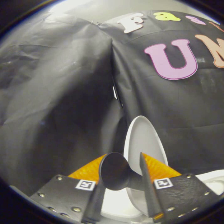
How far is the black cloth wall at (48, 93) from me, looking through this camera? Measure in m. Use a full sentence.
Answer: The black cloth wall at (48, 93) appears at a camera distance of 0.310 meters.
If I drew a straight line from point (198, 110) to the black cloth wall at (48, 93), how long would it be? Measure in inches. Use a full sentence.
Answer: Point (198, 110) and the black cloth wall at (48, 93) are 29.2 inches apart.
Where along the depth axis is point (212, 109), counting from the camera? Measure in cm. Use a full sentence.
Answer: Point (212, 109) lies at roughly 37.9 centimeters from the camera.
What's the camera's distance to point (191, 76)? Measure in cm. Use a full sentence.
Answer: The range from the camera to point (191, 76) is 43.3 centimeters.
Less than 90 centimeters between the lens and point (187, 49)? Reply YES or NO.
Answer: YES
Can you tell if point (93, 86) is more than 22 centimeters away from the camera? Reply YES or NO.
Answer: YES
